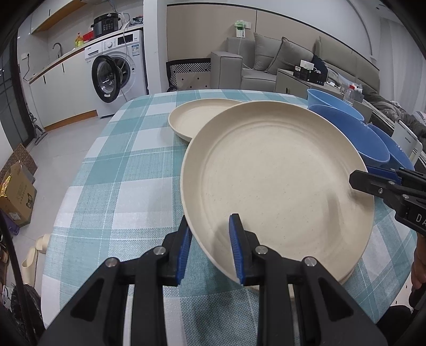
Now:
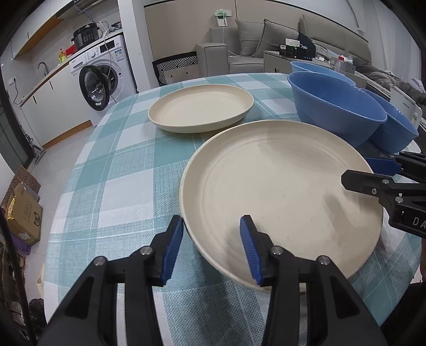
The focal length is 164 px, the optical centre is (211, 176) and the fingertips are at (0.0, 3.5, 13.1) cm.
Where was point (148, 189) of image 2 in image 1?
[167, 198]
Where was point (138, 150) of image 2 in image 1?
[155, 155]
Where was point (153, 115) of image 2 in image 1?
[172, 122]
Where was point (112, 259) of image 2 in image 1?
[123, 259]
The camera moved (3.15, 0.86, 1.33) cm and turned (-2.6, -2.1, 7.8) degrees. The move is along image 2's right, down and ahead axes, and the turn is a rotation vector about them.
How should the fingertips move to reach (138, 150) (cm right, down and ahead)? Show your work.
Same point in image 1: (155, 155)
Lens distortion: too large to triangulate
Depth ≈ 24.0 cm
Right of the camera ≈ -11.8 cm
Down from the camera ≈ -4.2 cm
Offset = (right, down, depth) - fingertips = (-11.8, -4.2, 24.0) - (0.0, 3.5, 13.1) = (-11.8, -7.7, 10.9) cm
Between the fingers? no
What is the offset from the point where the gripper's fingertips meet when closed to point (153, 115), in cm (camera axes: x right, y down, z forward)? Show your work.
Same point in image 1: (172, 122)
Lens distortion: too large to triangulate
Depth ≈ 27.6 cm
Right of the camera ≈ -10.9 cm
Down from the camera ≈ -11.4 cm
Offset = (right, down, depth) - fingertips = (-10.9, -11.4, 27.6) - (0.0, 3.5, 13.1) = (-10.9, -14.9, 14.5) cm
Between the fingers? no
